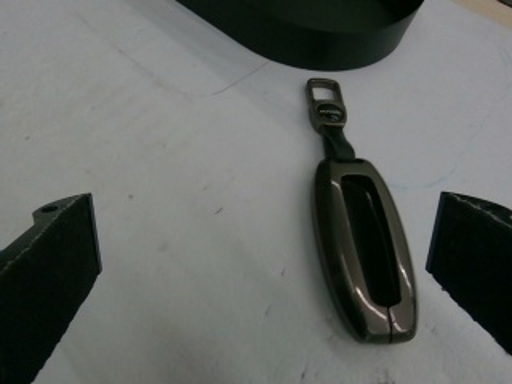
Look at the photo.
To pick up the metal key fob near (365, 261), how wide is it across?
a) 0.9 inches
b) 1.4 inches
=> b)
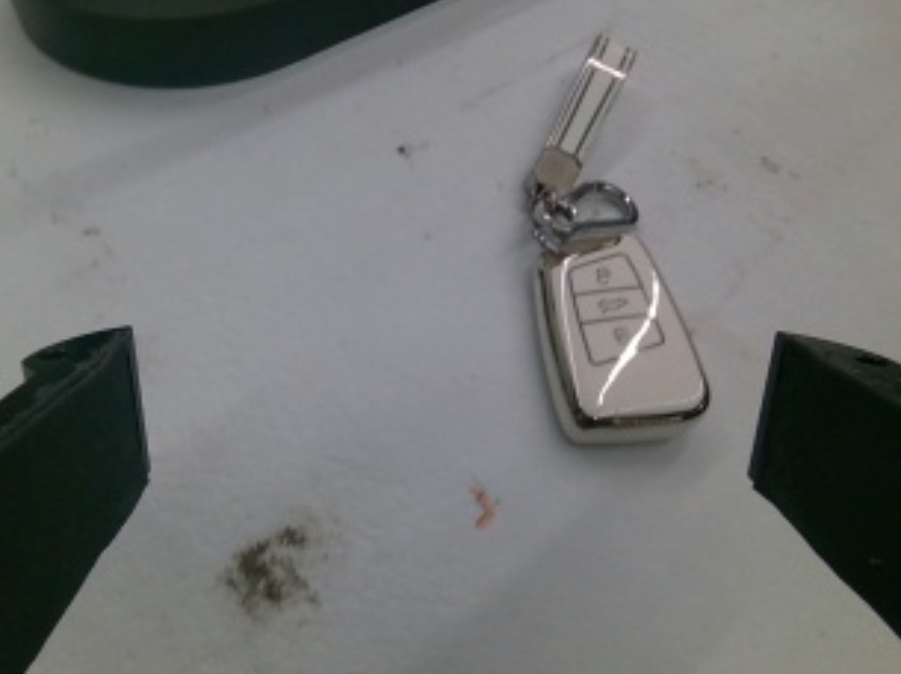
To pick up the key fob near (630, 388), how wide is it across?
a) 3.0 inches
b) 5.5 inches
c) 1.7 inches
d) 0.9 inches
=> c)
